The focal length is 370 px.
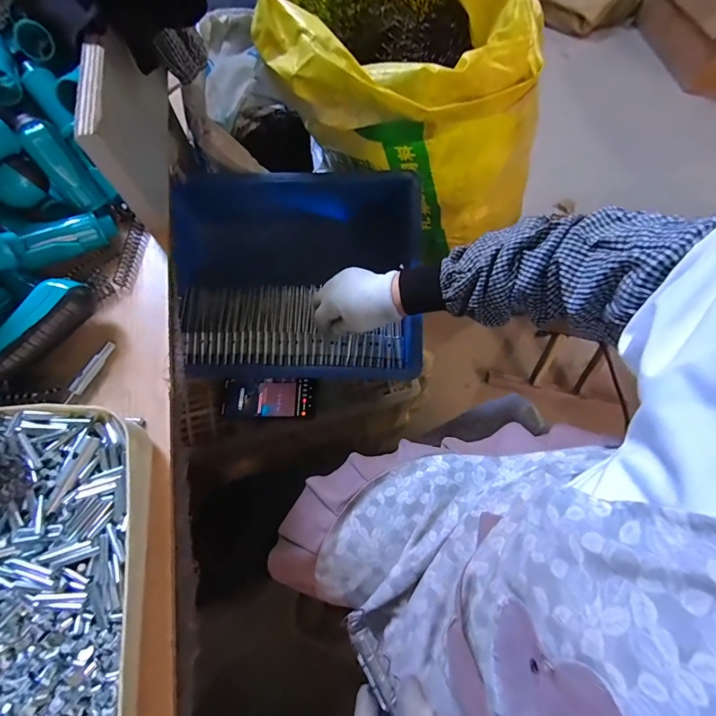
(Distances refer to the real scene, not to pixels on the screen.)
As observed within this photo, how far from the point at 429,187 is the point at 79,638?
628mm

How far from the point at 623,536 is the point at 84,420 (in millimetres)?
343

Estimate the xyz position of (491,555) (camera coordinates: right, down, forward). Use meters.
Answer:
(0.117, 0.173, 0.325)

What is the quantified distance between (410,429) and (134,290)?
2.183ft

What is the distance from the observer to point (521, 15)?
0.47 m

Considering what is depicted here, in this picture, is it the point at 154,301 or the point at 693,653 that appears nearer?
the point at 693,653

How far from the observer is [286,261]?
0.69m

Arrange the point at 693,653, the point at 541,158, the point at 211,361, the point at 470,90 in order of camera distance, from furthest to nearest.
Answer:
the point at 541,158 → the point at 211,361 → the point at 470,90 → the point at 693,653

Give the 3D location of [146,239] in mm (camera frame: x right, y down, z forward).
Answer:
(-215, -120, 377)

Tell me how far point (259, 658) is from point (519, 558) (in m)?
0.95

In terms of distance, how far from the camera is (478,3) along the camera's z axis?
0.51 meters

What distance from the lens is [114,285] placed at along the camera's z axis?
0.35 meters

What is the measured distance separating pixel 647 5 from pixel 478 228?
1.41m

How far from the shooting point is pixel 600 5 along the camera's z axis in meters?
1.34

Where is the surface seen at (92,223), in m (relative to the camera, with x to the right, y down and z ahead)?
(-0.248, -0.126, 0.347)

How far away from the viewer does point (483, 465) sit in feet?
1.39

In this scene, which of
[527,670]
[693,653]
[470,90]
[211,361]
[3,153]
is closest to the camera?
[693,653]

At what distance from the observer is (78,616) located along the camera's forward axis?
22.0cm

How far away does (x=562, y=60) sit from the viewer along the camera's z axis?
1.32 meters

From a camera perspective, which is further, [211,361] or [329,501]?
[211,361]

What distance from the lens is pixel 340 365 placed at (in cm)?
58.0

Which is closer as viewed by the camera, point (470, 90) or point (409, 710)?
point (409, 710)

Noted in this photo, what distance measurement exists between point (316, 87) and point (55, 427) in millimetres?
438
